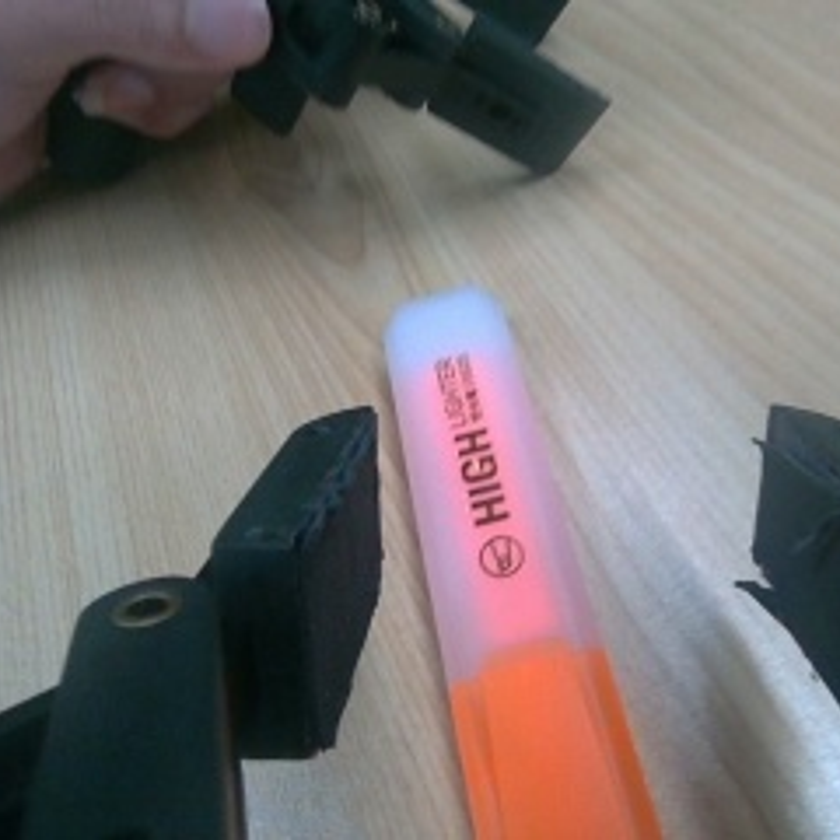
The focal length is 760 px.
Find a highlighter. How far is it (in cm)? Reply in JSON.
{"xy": [551, 768], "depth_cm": 10.2}
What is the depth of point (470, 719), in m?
0.110
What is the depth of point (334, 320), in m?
0.179
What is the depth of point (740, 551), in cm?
13.0
